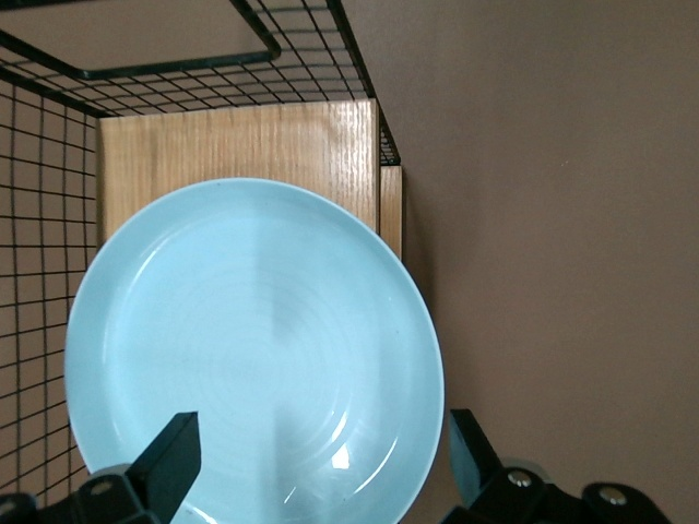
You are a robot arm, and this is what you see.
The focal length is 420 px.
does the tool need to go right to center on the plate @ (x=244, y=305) no
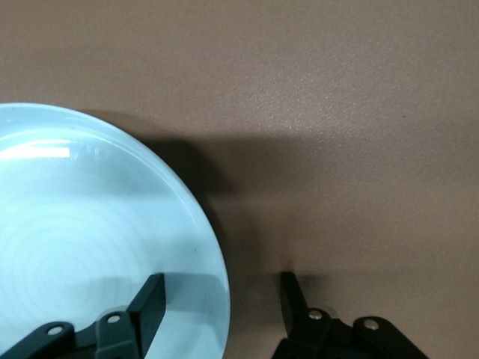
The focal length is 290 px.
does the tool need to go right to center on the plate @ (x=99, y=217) no
